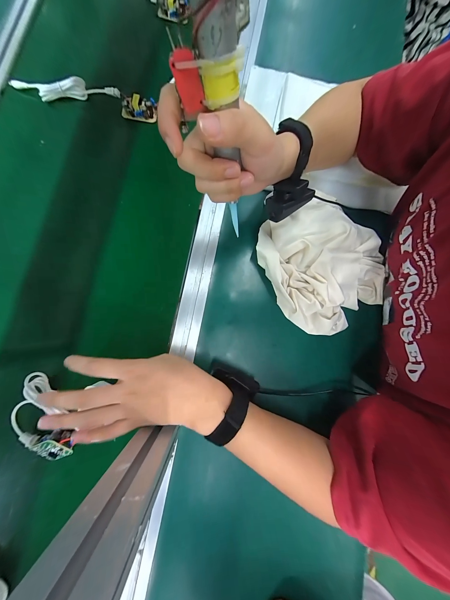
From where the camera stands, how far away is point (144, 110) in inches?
14.14

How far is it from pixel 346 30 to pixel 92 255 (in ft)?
3.377

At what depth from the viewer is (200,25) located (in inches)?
4.35

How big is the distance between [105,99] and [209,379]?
0.514m

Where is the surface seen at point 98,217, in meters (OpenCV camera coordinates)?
(-0.265, -0.174, 0.421)

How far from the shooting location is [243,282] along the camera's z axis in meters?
0.440

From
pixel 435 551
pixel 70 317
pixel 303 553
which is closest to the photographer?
pixel 435 551

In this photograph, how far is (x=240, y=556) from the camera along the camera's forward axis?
1.027ft

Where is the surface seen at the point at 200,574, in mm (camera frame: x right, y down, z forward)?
(-35, 399, 292)

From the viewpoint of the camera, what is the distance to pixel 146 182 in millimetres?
404

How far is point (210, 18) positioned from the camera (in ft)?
0.352

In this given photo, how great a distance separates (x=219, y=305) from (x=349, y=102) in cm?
37.3

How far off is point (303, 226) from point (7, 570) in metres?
0.639

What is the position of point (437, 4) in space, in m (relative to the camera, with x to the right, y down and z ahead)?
(0.596, -0.831, 0.564)

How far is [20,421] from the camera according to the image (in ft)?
0.963

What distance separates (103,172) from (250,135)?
36.2 cm

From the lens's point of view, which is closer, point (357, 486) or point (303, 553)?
point (357, 486)

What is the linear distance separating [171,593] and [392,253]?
559 millimetres

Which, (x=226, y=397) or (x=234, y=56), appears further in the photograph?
(x=226, y=397)

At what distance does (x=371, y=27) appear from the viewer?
25.58 inches

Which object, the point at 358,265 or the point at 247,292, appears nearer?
the point at 358,265

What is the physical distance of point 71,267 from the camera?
1.448 feet

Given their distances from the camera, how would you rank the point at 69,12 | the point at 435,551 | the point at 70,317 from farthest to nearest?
the point at 69,12
the point at 70,317
the point at 435,551
